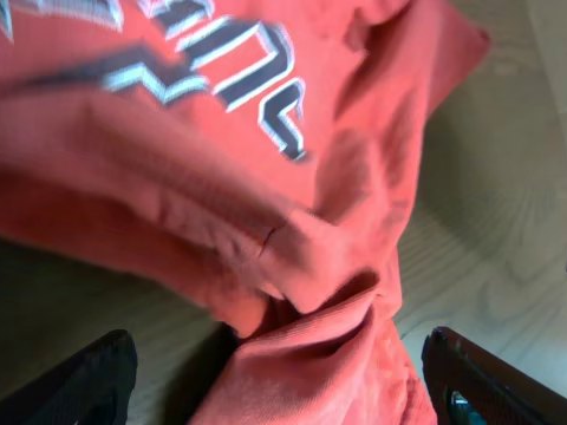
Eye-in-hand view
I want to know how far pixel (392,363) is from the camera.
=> The camera is 19.9 cm from pixel (392,363).
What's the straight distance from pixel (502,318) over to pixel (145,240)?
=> Estimated: 32.6 cm.
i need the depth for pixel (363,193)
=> Estimated at 18.6 cm.
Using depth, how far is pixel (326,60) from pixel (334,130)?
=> Approximately 3.8 cm.
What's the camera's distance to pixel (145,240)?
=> Pixel (145,240) sits about 12.4 cm away.
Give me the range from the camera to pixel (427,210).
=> 27.4 cm from the camera.
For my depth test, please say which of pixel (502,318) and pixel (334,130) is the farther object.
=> Pixel (502,318) is further.
